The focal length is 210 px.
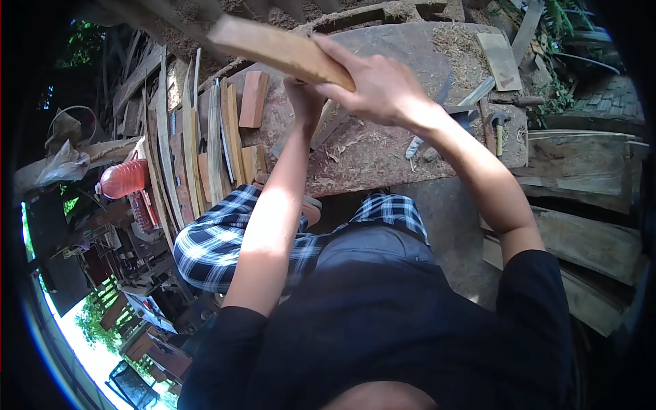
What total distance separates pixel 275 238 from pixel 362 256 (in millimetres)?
138

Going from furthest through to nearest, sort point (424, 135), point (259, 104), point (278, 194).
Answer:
point (259, 104)
point (278, 194)
point (424, 135)

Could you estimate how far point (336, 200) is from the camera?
151.6 centimetres

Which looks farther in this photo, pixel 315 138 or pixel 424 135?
pixel 315 138

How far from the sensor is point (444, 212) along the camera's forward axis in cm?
117.5

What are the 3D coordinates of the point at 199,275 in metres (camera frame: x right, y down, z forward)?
(-0.222, 0.113, 0.281)

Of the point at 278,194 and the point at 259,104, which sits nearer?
the point at 278,194

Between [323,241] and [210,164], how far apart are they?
1.561 ft

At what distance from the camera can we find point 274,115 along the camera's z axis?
0.58m

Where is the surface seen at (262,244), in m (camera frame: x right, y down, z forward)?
(-0.096, 0.051, 0.268)

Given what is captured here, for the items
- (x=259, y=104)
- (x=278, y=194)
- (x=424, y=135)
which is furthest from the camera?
(x=259, y=104)

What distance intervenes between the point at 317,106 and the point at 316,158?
0.29 meters

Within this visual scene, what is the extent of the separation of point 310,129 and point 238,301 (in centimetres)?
26.6

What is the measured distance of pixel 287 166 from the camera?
0.30 meters

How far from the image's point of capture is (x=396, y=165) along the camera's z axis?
568 mm

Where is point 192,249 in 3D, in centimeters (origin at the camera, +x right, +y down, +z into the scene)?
(-22.7, 6.8, 27.6)

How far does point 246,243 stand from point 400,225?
0.32 metres

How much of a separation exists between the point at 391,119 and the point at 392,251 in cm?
22.3

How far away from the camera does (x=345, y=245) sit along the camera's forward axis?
362mm

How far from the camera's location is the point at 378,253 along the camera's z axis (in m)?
0.34

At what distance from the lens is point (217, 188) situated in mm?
635

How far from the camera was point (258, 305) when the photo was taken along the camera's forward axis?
20.5 cm
